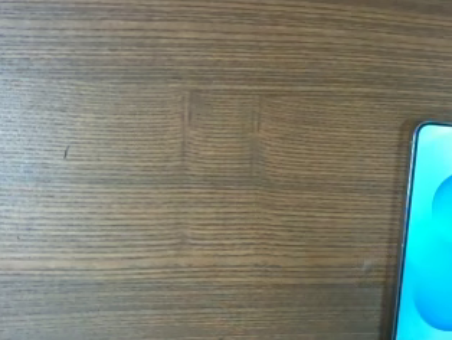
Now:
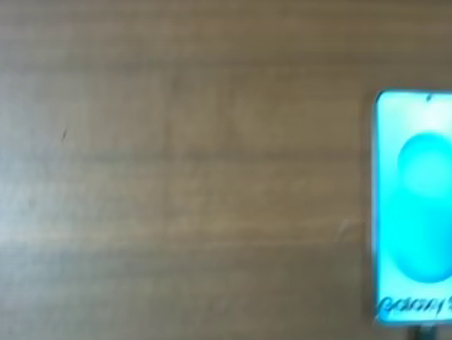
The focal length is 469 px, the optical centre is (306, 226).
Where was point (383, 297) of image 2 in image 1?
out of view
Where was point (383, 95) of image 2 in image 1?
[425, 128]
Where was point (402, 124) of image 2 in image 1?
[442, 161]
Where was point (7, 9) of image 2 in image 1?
out of view
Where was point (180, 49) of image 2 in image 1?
[201, 59]
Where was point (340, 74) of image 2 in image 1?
[378, 98]
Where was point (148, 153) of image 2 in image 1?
[160, 177]
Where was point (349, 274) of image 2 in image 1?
[366, 315]
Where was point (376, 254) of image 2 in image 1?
[398, 297]
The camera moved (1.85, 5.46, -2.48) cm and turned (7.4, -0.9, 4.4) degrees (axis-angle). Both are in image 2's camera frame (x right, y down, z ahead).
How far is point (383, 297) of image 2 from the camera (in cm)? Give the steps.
Match in image 1: out of view, so can't triangulate
Estimated depth ≈ 28.8 cm
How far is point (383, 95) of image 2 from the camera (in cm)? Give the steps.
Match in image 1: (425, 128)
Lens distortion: small
With the camera's turn undone = (425, 128) rotated by (-7.4, 0.9, -4.4) degrees = (425, 181)
Disparity in y = 181 - 95 = 86 px
Pixels from centre = 181 - 226 = -45 px
Depth = (focal length · move down - pixels from centre · move ahead) / disparity = (469 · 5.46 - (-45) · (-2.48)) / 86 = (2560.74 - 111.6) / 86 = 2449.14 / 86 = 28.5 cm
